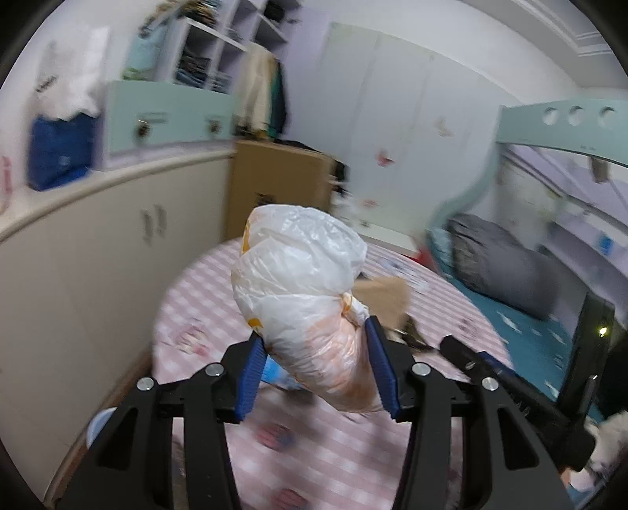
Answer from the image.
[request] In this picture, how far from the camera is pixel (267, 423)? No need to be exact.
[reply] 0.18 metres.
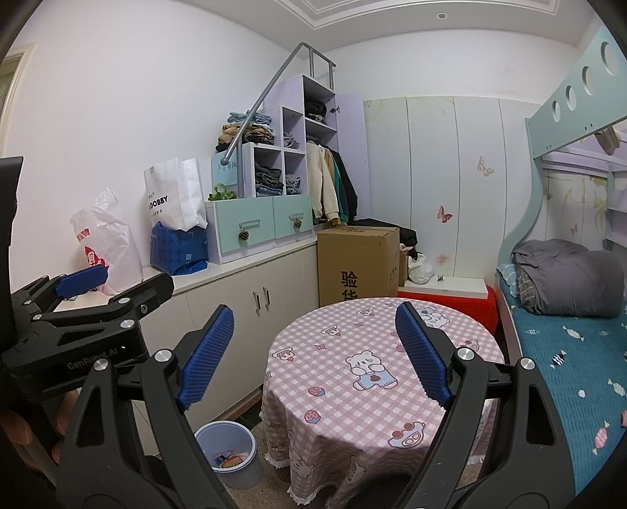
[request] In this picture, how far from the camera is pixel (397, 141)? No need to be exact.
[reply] 1.79 metres.
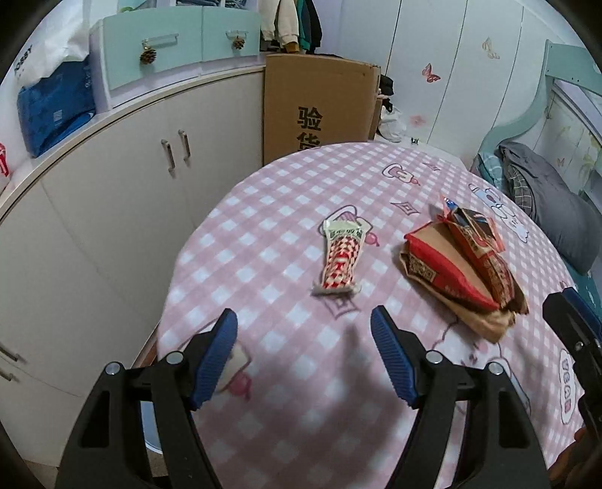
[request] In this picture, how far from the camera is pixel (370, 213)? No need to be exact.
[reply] 0.22 metres.
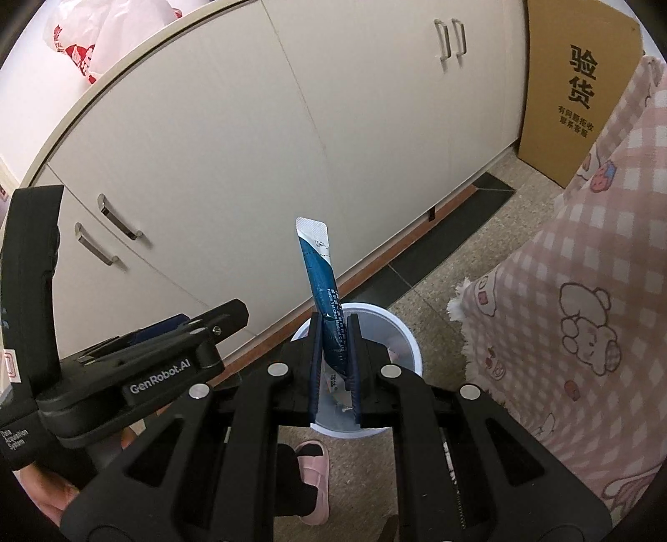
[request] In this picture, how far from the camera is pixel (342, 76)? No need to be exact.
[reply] 0.36 metres.
